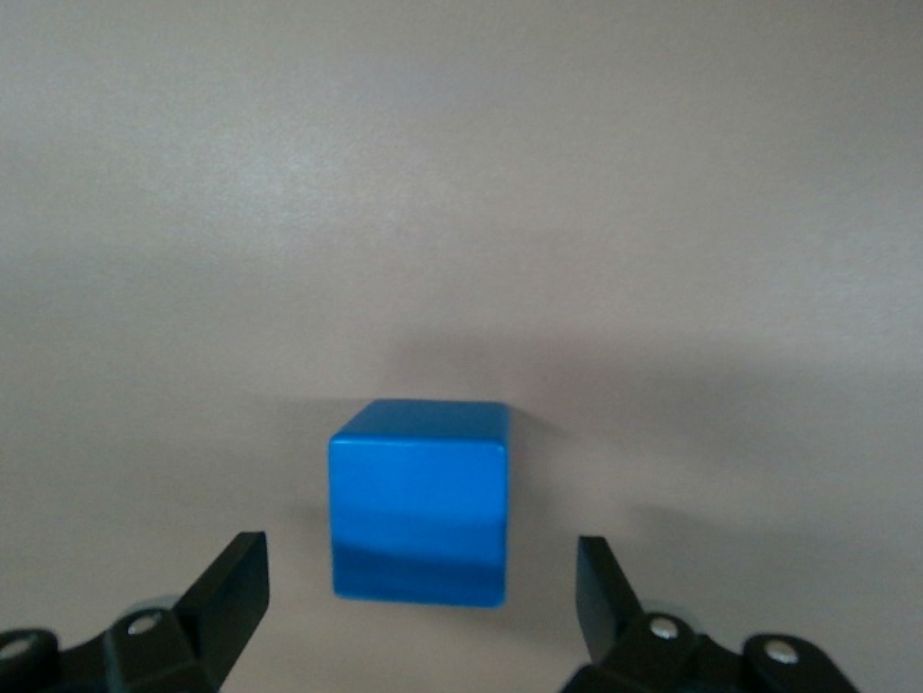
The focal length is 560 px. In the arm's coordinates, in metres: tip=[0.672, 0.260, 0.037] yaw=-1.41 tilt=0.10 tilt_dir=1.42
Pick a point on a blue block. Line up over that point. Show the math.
Blue block: at (421, 500)
Spot straight below the gripper: (428, 552)
Gap right in the image ≈ 0.001 m
Gap up in the image ≈ 0.021 m
Image right, in the arm's axes = (cos(yaw), sin(yaw)) = (cos(-1.41), sin(-1.41)) = (0.160, -0.987)
Image up, in the arm's axes = (-sin(yaw), cos(yaw)) = (0.987, 0.160)
Move = gap right · image right + gap up · image up = 0.001 · (0.160, -0.987) + 0.021 · (0.987, 0.160) = (0.021, 0.002) m
New position = tip + move = (0.672, 0.260) + (0.021, 0.002) = (0.693, 0.262) m
Length of the move = √(0.021² + 0.002²) = 0.021 m
Already lined up (within 0.02 m)? 0.021 ≥ 0.02, so no
